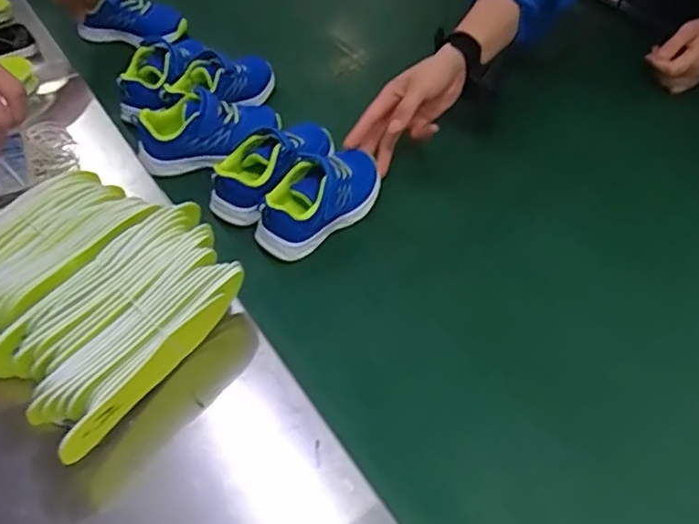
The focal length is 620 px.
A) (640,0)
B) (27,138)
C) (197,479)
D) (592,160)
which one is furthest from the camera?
(640,0)

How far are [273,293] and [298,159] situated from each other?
0.462 feet

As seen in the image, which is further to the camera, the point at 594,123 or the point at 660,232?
the point at 594,123

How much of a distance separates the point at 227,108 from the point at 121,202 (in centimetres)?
22.5

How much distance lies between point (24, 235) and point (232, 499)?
283 millimetres

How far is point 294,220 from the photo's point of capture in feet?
2.01

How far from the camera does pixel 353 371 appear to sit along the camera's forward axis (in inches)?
22.24

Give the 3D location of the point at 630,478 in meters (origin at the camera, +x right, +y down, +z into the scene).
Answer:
(0.244, 0.188, 0.541)

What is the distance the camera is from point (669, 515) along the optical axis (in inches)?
20.65

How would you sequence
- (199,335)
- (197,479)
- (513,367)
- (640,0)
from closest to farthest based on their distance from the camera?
(197,479), (199,335), (513,367), (640,0)

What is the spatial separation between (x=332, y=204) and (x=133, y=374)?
0.890 feet

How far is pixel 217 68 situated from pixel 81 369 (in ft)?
1.51

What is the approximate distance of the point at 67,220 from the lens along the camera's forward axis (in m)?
0.53

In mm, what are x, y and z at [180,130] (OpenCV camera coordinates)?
(-193, -150, 701)

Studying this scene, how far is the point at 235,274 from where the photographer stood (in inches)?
20.16

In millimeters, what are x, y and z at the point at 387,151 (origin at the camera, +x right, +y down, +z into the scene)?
(46, -131, 739)

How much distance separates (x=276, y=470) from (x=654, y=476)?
328 millimetres

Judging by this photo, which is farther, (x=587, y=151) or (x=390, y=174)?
(x=587, y=151)

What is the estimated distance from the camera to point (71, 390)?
1.390 feet

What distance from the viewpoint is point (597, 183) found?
2.489 feet

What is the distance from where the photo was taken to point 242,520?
0.45 m

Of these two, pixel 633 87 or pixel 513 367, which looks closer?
pixel 513 367

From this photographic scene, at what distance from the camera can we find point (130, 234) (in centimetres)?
51.0
